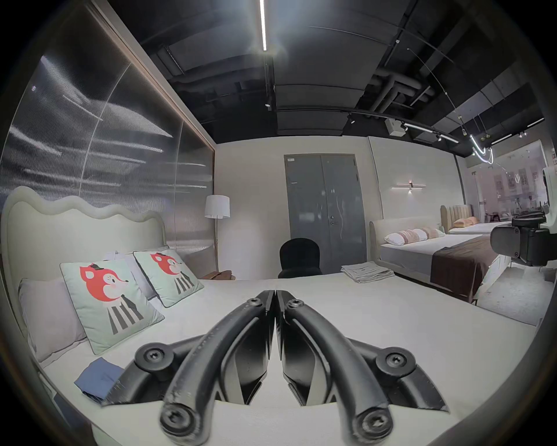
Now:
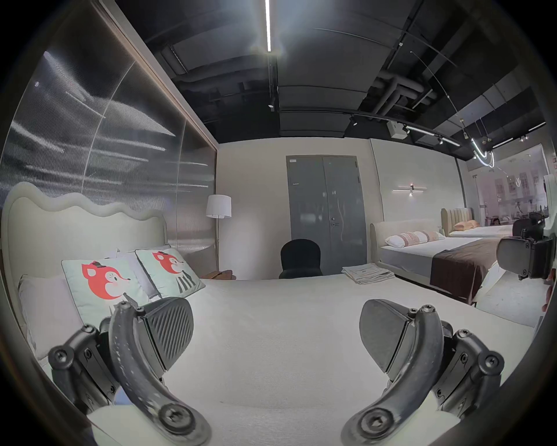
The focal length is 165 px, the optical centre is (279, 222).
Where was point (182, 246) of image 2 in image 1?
[180, 247]
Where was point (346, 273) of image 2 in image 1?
[345, 272]
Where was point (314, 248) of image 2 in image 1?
[313, 247]
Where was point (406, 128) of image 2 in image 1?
[404, 125]
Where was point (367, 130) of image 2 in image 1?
[365, 128]
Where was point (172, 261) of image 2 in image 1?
[170, 262]
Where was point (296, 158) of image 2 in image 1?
[294, 157]
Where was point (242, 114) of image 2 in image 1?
[240, 114]
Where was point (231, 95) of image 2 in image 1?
[228, 95]
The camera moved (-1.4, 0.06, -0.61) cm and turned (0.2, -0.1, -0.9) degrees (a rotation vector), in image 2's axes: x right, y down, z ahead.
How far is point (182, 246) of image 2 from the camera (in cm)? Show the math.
Match in image 1: (180, 247)
Lens distortion: too large to triangulate
Depth by eye ≈ 176.1 cm
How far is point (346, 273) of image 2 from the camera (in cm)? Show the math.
Match in image 1: (345, 272)
Lens distortion: too large to triangulate
Depth by eye ≈ 118.5 cm
